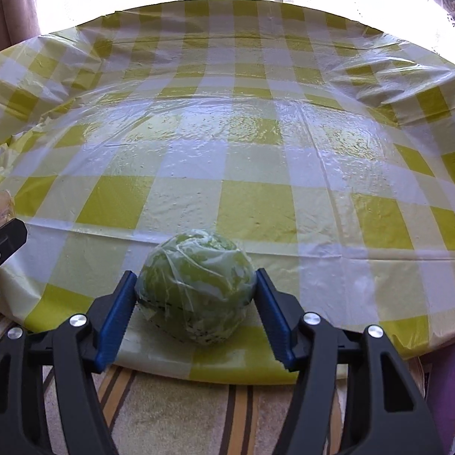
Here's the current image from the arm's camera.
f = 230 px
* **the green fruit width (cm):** 5
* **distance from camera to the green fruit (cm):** 9
